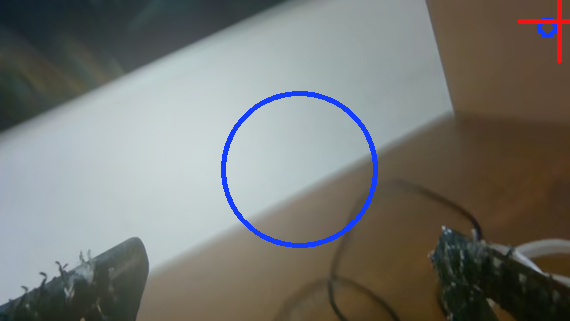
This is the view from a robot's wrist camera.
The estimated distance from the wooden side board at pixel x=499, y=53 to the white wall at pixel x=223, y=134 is 533 millimetres.
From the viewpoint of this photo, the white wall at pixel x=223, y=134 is 583 millimetres away.
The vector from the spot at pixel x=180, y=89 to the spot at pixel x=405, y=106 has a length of 487 millimetres.
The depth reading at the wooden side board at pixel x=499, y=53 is 515 millimetres.
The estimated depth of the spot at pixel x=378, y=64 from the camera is 620 millimetres.
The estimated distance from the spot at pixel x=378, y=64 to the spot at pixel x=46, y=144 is 666 millimetres.
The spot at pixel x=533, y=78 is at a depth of 481 millimetres.
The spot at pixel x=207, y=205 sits 608 millimetres from the camera.
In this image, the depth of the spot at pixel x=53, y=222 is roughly 551 millimetres.
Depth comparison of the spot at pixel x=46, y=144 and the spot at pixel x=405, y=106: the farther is the spot at pixel x=405, y=106.
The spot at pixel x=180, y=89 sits 549 millimetres from the camera.
